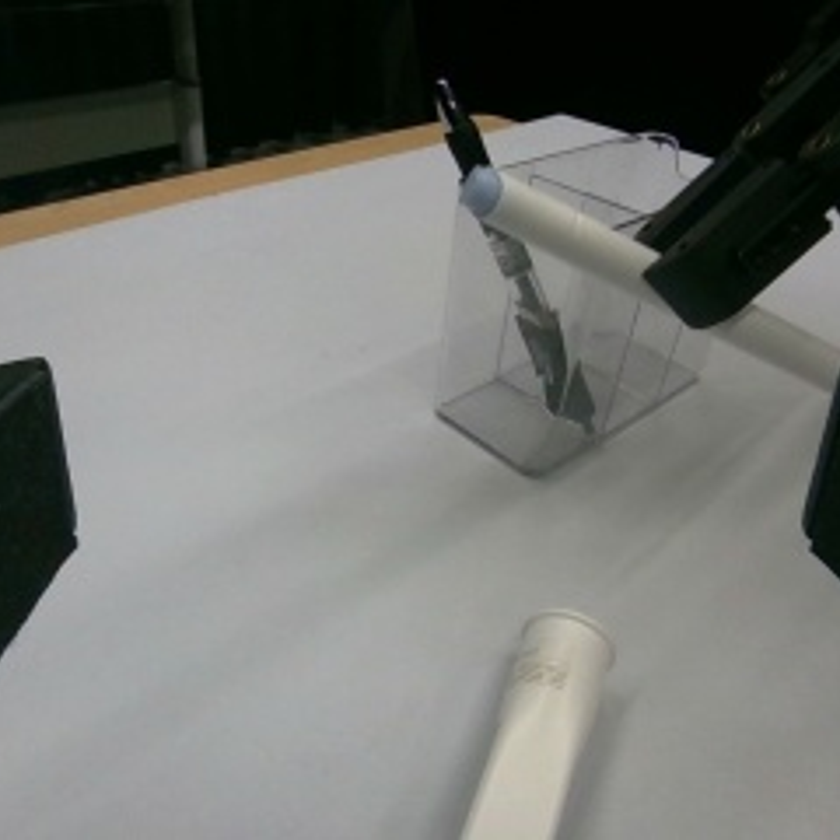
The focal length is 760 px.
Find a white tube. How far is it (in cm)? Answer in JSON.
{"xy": [561, 663], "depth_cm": 20.2}
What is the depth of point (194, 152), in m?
1.930
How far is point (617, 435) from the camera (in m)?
0.326
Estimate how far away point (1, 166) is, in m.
1.667
